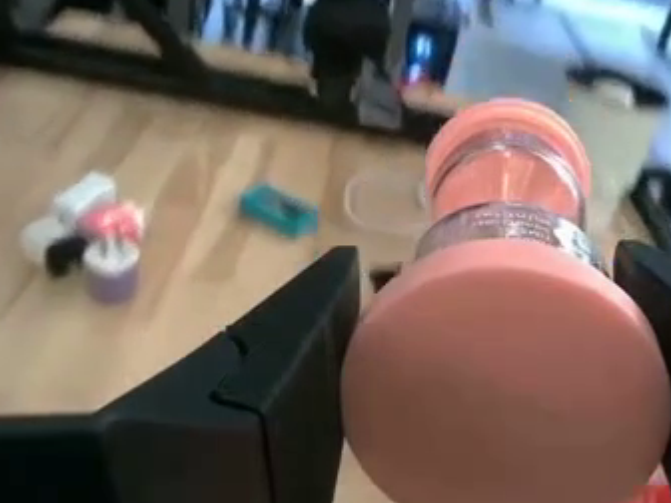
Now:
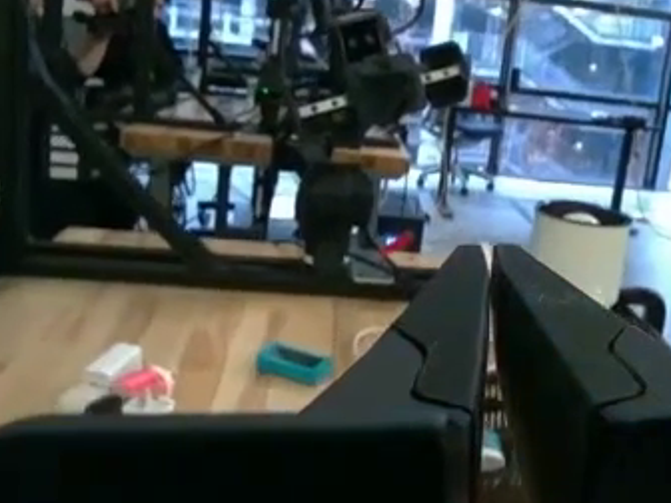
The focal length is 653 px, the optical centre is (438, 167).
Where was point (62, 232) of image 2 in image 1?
[58, 18]
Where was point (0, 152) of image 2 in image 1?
out of view
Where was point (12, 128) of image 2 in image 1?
out of view
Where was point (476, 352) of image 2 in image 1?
on the gripper
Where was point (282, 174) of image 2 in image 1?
out of view
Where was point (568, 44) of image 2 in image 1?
out of view
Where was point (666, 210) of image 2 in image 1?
out of view
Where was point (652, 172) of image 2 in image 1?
out of view
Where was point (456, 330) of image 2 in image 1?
on the gripper
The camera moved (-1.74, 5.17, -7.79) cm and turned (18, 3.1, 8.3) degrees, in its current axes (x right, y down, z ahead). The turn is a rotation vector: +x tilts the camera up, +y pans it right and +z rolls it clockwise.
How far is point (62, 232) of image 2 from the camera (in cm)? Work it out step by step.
Match in image 1: (58, 18)
Lens distortion: small
With the camera's turn undone = (58, 18) rotated by (-18, -3.1, -8.3) degrees = (10, 284)
Shift in x = 10 − 62 = -52 px
Pixels from centre = 10 − 438 = -428 px
Depth = (focal length × move right − pixels from centre × move ahead) / shift = (653 × (-1.74) − (-428) × (-7.79)) / (-52) = (-1136.22 − 3334.12) / (-52) = -4470.34 / (-52) = 86.0 cm
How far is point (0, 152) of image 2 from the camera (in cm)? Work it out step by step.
Match in image 1: out of view, so can't triangulate
Depth by eye ≈ 69.4 cm
